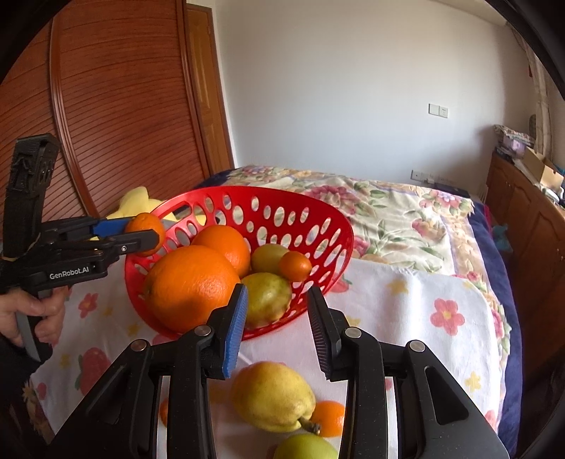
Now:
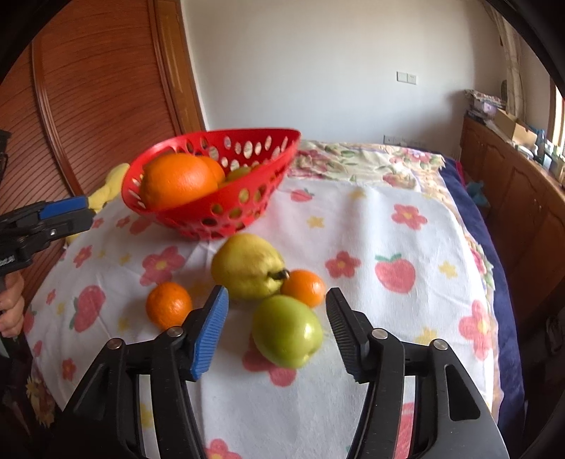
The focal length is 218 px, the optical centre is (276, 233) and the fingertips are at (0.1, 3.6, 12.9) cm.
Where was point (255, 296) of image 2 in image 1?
[280, 432]
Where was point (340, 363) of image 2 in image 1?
out of view
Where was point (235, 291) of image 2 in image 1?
[260, 427]
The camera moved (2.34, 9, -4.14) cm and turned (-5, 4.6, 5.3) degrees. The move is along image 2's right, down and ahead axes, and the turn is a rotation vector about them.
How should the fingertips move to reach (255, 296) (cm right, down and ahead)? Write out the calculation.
Same point in image 1: (280, 432)
Lens distortion: too large to triangulate
Depth ~ 16.9 cm
Right of the camera ~ -1.7 cm
Down from the camera ~ 5.1 cm
Offset = (right, down, depth) - fingertips = (-1.7, 5.1, 16.9) - (0.1, 3.6, 12.9) = (-1.8, 1.5, 4.0) cm
Would closing now pinch that exact spot? no
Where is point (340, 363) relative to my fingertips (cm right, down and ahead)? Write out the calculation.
Same point in image 1: out of view, so can't triangulate
Depth ~ 14.6 cm
Right of the camera ~ 5.1 cm
Down from the camera ~ 10.4 cm
Offset = (right, down, depth) - fingertips = (5.1, 10.4, 14.6) - (0.1, 3.6, 12.9) = (5.0, 6.8, 1.7) cm
Would closing now pinch that exact spot? no
